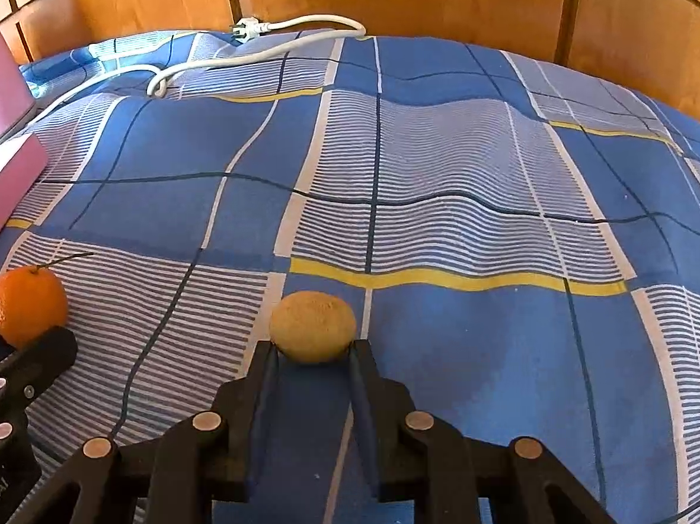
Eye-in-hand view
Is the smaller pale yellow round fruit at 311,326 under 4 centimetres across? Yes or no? Yes
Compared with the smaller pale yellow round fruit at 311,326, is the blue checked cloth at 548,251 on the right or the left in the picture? right
